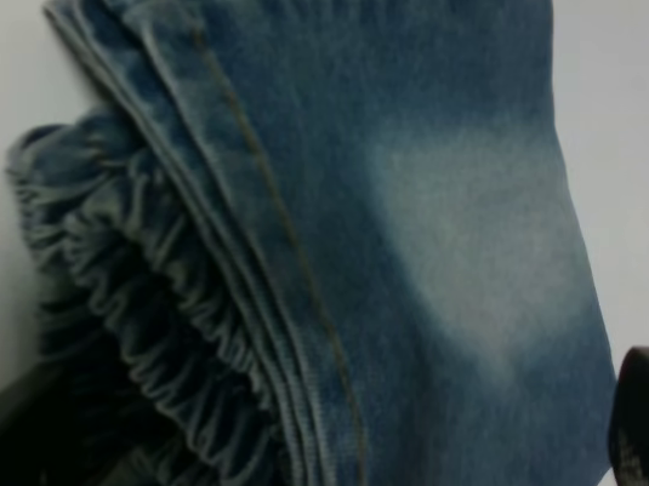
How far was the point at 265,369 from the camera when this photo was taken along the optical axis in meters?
0.152

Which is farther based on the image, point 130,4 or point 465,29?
point 465,29

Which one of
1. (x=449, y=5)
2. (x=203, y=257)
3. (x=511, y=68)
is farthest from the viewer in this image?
(x=511, y=68)

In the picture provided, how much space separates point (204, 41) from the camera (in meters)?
0.166

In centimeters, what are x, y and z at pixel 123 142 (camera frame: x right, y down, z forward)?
(-4.5, -2.2, 16.4)

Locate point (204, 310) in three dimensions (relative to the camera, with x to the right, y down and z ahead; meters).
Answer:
(-0.024, 0.014, 0.150)

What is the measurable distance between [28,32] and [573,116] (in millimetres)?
268

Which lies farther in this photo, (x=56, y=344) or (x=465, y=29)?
(x=465, y=29)

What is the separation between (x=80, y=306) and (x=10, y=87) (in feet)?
0.171

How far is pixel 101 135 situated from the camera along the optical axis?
16.3 cm

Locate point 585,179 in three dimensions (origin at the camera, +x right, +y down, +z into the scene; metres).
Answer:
(0.127, -0.031, 0.366)

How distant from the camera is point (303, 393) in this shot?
0.152 meters

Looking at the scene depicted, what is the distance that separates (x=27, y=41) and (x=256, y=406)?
0.322 feet

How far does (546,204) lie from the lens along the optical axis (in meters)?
0.313

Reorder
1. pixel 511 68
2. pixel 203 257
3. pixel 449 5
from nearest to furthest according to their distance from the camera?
1. pixel 203 257
2. pixel 449 5
3. pixel 511 68

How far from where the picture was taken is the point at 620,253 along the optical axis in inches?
15.36

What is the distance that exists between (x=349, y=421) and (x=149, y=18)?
96mm

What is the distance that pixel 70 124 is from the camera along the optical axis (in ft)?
0.550

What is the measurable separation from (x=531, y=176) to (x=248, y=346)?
0.189 metres

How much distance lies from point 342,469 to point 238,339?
0.034 m

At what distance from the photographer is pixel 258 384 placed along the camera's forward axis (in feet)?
0.497

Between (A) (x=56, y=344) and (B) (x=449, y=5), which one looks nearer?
(A) (x=56, y=344)

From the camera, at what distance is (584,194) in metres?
0.363
